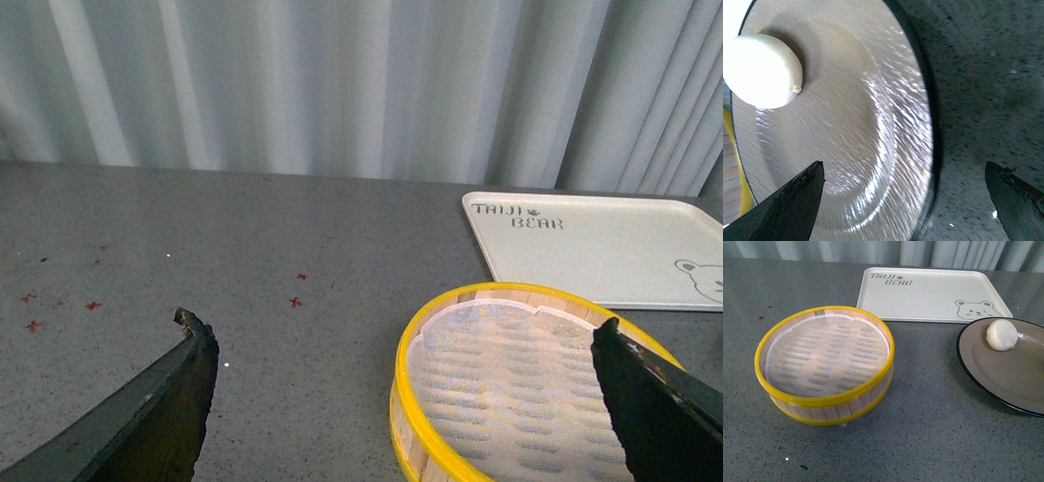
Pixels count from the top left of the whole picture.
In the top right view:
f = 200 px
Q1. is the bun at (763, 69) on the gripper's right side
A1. no

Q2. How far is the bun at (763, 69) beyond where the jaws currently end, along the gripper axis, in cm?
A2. 7.3 centimeters

